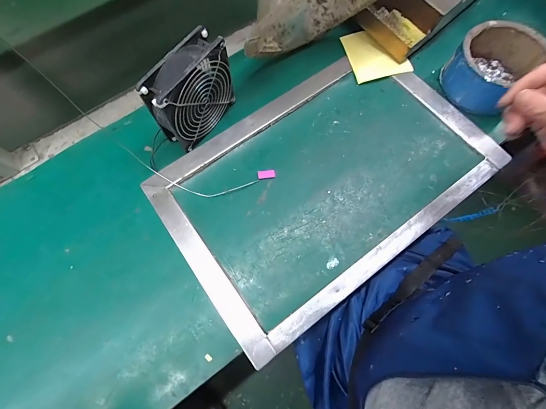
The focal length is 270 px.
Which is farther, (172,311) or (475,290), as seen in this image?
(172,311)

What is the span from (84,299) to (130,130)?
0.831 feet

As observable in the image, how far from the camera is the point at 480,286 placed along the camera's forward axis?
0.26 metres

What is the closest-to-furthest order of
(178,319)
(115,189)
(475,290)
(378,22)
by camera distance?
(475,290), (178,319), (115,189), (378,22)

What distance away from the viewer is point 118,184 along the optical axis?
403mm

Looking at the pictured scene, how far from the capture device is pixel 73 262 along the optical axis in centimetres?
37.1

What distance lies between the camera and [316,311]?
339 millimetres

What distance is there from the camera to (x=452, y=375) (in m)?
0.19

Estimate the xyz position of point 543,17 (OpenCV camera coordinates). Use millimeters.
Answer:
(485, -336, 492)

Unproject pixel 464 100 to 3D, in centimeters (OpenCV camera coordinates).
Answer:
(29.1, -15.8, 41.6)

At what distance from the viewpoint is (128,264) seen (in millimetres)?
369

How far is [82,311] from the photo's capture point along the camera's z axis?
1.156ft

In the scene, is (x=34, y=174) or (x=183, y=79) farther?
(x=34, y=174)

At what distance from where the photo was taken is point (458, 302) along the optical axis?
0.857ft

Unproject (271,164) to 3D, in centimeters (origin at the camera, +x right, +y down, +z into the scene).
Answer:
(-0.2, -6.0, 41.2)

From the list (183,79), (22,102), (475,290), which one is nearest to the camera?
(475,290)

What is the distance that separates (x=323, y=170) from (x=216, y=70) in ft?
0.66

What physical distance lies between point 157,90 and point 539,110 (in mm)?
394

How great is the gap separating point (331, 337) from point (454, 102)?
1.357 ft

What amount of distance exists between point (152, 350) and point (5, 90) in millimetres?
535

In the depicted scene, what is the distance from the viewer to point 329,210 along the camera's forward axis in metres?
0.39

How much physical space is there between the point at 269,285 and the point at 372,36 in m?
0.44

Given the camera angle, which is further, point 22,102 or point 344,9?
point 22,102
